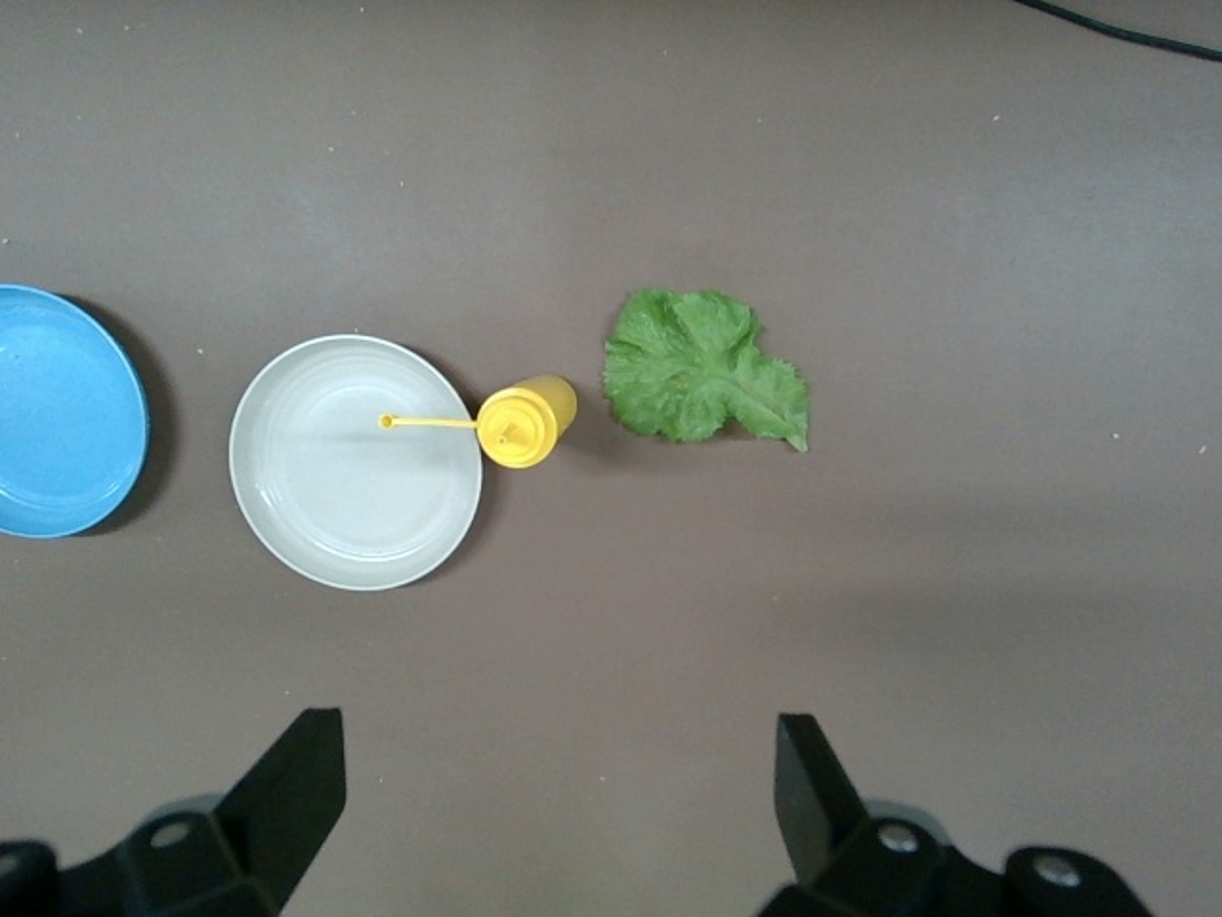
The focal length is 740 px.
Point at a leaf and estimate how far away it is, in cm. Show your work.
Position in the image: (684, 371)
Endpoints: (607, 359), (797, 373)
Size in pixels = sqrt((797 - 607)^2 + (373 - 359)^2) = 191 px
Actual size: about 14.2 cm
Depth = focal length * actual size / size in pixels = 740 * 14.2 / 191 = 55.0 cm
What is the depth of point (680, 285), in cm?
55.1
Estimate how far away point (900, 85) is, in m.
0.519
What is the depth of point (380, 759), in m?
0.631
